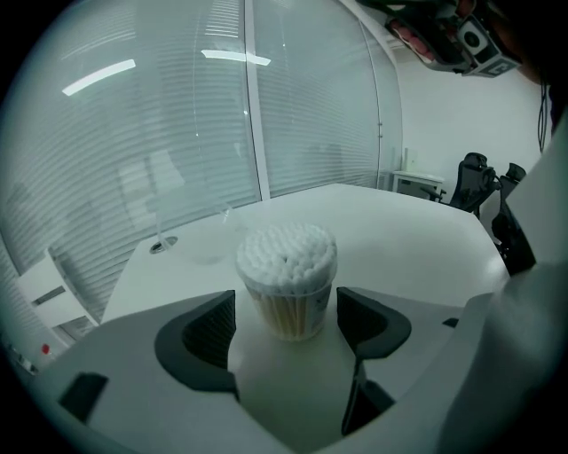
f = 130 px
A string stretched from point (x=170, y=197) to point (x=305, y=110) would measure 56.4 cm.
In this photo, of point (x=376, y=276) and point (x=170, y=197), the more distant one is point (x=170, y=197).
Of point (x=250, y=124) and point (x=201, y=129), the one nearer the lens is point (x=201, y=129).
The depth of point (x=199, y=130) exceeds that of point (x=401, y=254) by 12.8 cm.
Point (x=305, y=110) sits 43.2 cm from the camera.
